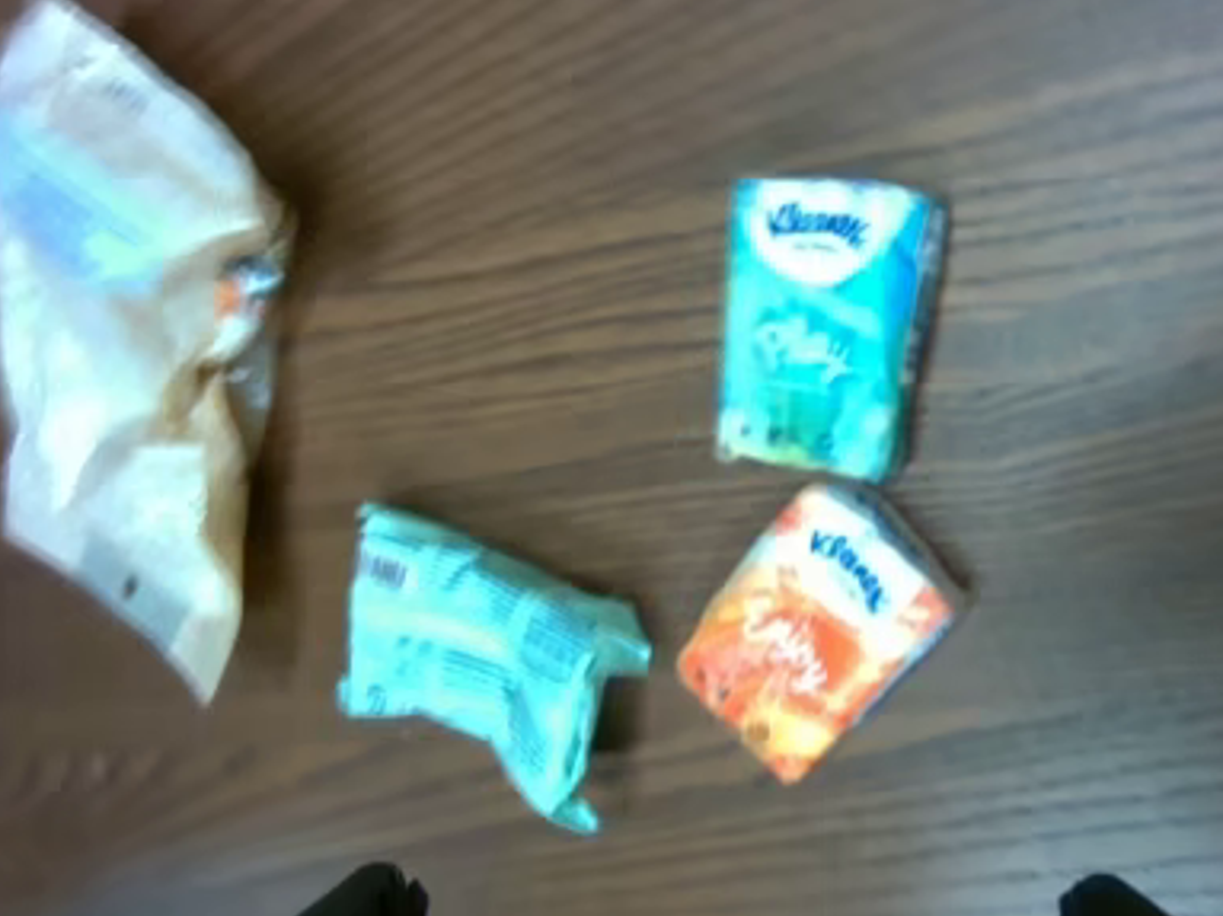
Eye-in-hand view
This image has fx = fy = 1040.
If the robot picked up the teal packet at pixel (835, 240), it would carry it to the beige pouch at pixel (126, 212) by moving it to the left in the frame.
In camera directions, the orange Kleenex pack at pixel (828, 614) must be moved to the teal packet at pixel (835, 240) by 0.0 cm right, 9.6 cm up and 2.1 cm back.
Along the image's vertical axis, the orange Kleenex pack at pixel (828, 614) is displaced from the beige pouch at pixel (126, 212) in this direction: down.
